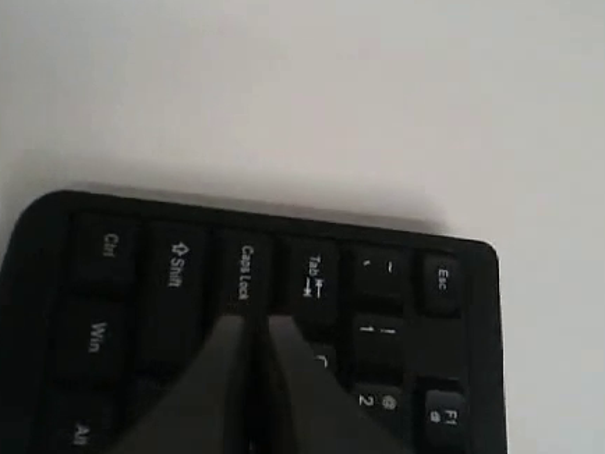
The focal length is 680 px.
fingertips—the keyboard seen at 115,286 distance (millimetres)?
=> about 75 millimetres
